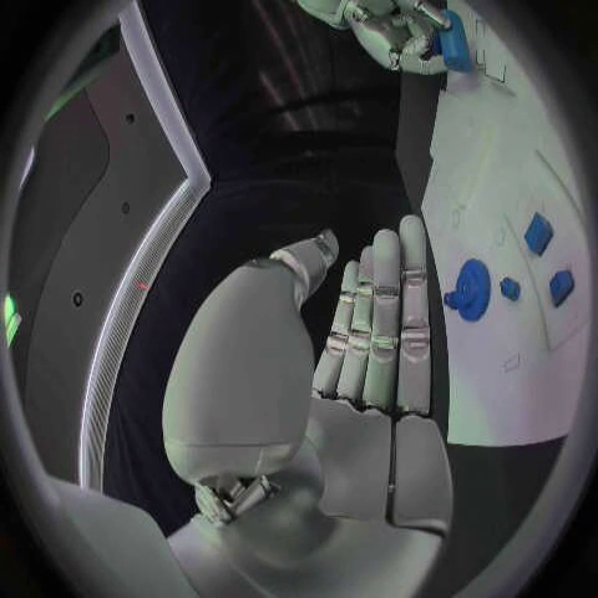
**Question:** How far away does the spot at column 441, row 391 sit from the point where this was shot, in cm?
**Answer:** 20.0 cm

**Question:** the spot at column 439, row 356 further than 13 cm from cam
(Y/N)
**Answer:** Y

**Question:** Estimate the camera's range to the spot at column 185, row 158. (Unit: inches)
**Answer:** 37.0 in

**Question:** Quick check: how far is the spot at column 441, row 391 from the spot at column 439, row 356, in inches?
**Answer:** 2.0 in

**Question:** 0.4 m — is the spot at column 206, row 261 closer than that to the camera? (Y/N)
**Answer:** N

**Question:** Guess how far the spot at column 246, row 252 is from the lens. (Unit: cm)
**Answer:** 69.5 cm

